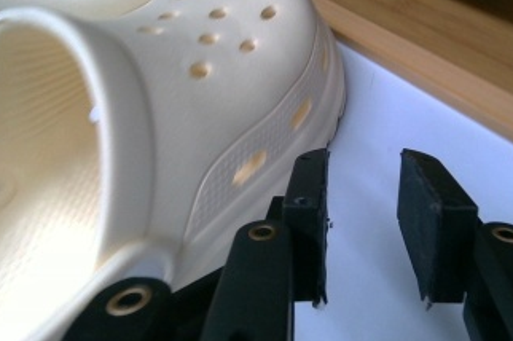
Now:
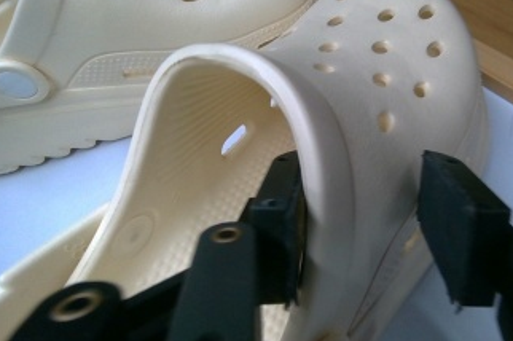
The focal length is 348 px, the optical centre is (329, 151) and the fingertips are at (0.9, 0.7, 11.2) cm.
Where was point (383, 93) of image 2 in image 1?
[204, 49]
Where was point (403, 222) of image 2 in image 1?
[225, 153]
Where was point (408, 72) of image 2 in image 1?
[238, 32]
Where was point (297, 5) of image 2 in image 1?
out of view
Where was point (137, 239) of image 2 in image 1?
[0, 193]
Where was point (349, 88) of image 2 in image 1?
[165, 45]
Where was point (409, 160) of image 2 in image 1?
[224, 100]
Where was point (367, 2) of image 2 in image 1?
out of view
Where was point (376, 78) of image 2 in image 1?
[204, 38]
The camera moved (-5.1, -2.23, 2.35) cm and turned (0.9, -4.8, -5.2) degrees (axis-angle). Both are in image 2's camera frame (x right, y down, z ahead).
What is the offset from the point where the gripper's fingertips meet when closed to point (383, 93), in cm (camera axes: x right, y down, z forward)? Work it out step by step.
Match in image 1: (204, 49)
Lens distortion: small
With the camera's turn undone = (204, 49) rotated by (-0.9, 4.8, 5.2) degrees = (246, 48)
Disparity in x = 246 − 383 = -137 px
Pixels from centre = 246 − 329 = -83 px
Depth = (focal length × move right − pixels from centre × move ahead) / disparity = (348 × (-5.1) − (-83) × 2.35) / (-137) = (-1774.8 − (-195.05)) / (-137) = -1579.75 / (-137) = 11.5 cm
Right of the camera = (x − centre x) × depth / focal length = (383 − 329) × 11.5 / 348 = 1.8 cm
Down from the camera = (y − centre y) × depth / focal length = (93 − 151) × 11.5 / 348 = -1.9 cm
From the fingertips = (right, down, depth) − fingertips = (1.8, -1.9, 11.5) − (0.9, 0.7, 11.2) = (0.9, -2.6, 0.3) cm
Would closing now pinch that exact spot? no
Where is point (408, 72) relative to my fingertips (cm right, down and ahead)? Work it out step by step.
Match in image 1: (238, 32)
Lens distortion: small
With the camera's turn undone = (238, 32) rotated by (-0.9, 4.8, 5.2) degrees = (279, 34)
Disparity in x = 279 − 408 = -129 px
Pixels from centre = 279 − 329 = -50 px
Depth = (focal length × move right − pixels from centre × move ahead) / disparity = (348 × (-5.1) − (-50) × 2.35) / (-129) = (-1774.8 − (-117.5)) / (-129) = -1657.3 / (-129) = 12.8 cm
Right of the camera = (x − centre x) × depth / focal length = (408 − 329) × 12.8 / 348 = 2.9 cm
Down from the camera = (y − centre y) × depth / focal length = (72 − 151) × 12.8 / 348 = -2.9 cm
From the fingertips = (right, down, depth) − fingertips = (2.9, -2.9, 12.8) − (0.9, 0.7, 11.2) = (2.0, -3.6, 1.6) cm
Would closing now pinch that exact spot? no
